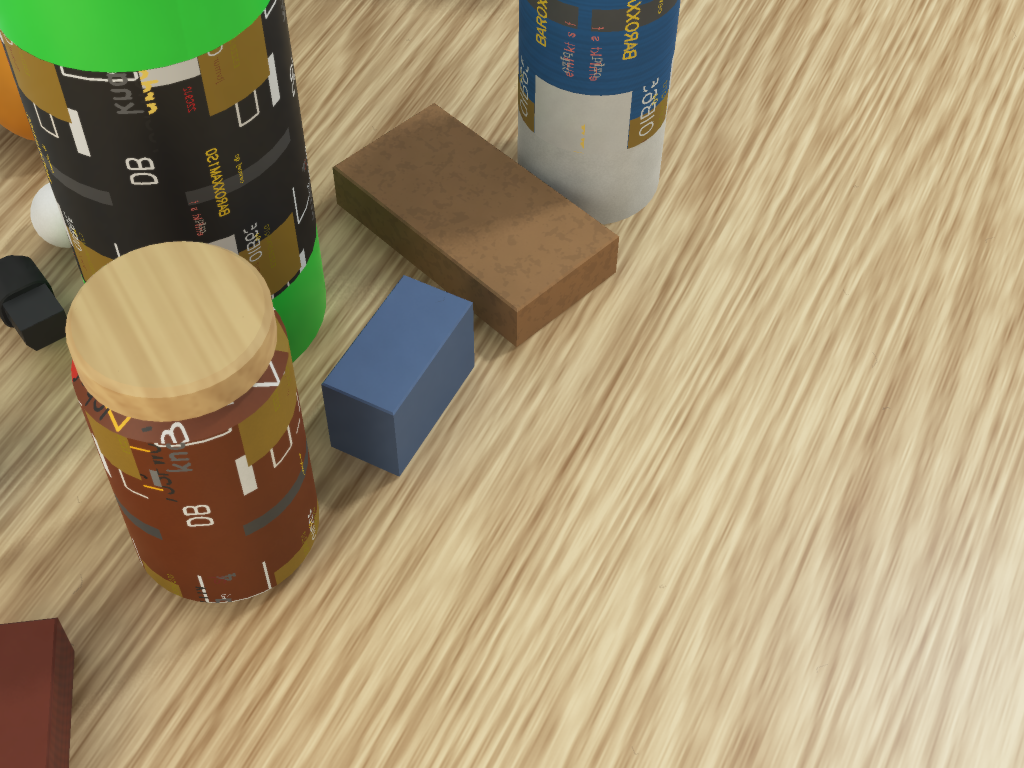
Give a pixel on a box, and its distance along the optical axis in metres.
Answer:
(476, 222), 0.570 metres

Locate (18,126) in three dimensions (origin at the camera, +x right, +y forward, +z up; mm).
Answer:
(-203, 601, 106)

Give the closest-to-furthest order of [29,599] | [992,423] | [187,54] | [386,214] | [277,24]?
[187,54] → [277,24] → [29,599] → [992,423] → [386,214]

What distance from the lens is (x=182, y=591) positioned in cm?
48.3

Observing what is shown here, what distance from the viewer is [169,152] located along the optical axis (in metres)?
0.45

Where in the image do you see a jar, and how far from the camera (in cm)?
[196,418], 41.3 cm

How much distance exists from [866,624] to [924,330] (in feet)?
0.44

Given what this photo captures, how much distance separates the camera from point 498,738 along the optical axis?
464 mm

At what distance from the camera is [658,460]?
0.53m

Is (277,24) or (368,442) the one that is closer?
(277,24)

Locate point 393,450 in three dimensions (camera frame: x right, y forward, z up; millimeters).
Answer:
(-41, 511, -23)

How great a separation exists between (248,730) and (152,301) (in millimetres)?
143

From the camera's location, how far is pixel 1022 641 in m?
0.49

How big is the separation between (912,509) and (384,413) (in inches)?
7.46

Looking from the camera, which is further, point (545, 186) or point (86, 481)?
point (545, 186)

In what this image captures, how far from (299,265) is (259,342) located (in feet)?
0.39

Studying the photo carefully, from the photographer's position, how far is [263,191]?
48.4 centimetres

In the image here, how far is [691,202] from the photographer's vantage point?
609 millimetres

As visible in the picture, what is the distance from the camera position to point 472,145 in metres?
0.60
